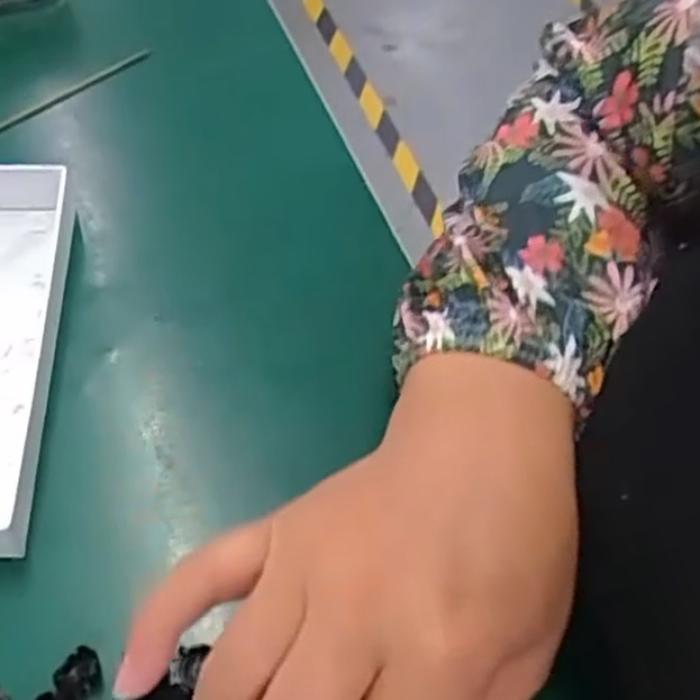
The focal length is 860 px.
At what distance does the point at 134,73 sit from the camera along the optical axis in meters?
0.462

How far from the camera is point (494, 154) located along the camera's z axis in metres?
0.346

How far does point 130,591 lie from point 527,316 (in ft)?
0.545

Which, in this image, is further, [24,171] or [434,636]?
[24,171]

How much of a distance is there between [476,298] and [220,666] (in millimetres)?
146

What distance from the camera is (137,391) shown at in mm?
340

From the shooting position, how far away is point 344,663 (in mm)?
209

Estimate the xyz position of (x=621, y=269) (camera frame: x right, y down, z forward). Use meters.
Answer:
(0.089, -0.027, 0.305)

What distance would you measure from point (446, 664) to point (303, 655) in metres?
0.034

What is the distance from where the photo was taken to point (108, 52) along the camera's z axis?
0.515m

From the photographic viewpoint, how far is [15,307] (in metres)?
0.360

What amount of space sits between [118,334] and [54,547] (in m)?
0.098

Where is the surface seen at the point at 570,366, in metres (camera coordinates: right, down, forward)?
(0.066, 0.005, 0.277)

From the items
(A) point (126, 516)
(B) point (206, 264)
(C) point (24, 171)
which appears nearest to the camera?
(A) point (126, 516)

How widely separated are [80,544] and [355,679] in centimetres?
13.8

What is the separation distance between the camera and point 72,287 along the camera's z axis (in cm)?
37.2

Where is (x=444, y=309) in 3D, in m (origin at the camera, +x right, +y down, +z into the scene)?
(0.030, -0.013, 0.297)

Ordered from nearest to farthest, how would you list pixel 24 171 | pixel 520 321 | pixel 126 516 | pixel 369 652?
pixel 369 652 → pixel 520 321 → pixel 126 516 → pixel 24 171

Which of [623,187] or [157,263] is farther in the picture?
[157,263]

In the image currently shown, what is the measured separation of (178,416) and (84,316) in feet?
0.219

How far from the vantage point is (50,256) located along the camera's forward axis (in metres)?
0.372

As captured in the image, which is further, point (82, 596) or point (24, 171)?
point (24, 171)

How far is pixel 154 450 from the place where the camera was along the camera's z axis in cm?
32.8
